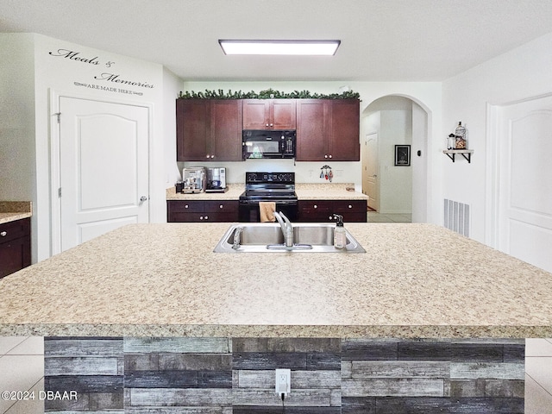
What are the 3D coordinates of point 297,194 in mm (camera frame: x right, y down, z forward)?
(269, -159, 4930)

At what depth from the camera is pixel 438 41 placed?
11.8 feet

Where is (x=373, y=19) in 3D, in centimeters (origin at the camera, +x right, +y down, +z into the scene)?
(77, -149, 307)

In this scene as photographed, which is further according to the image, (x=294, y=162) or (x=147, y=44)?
(x=294, y=162)

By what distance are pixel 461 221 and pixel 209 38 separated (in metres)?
3.73

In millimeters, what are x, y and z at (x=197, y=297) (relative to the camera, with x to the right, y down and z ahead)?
(-255, 294, 1251)

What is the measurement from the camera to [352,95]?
5.04m

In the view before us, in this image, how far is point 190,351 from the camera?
1.33 metres

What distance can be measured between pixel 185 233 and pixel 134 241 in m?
0.34

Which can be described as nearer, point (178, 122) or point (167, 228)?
point (167, 228)

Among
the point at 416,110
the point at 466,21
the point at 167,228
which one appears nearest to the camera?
the point at 167,228

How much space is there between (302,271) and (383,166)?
7.55 meters

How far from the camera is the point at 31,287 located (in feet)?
4.46

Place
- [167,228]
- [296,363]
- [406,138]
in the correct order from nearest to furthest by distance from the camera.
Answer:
[296,363]
[167,228]
[406,138]

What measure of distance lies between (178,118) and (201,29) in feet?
6.12

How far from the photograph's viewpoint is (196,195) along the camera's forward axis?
4.80 m

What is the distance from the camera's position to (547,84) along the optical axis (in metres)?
3.45

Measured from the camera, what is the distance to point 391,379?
1315mm

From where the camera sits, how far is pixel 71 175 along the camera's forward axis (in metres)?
3.75

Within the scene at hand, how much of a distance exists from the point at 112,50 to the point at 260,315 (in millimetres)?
3764

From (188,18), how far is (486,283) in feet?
9.31

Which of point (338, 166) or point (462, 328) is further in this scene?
point (338, 166)

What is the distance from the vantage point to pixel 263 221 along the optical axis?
457 centimetres
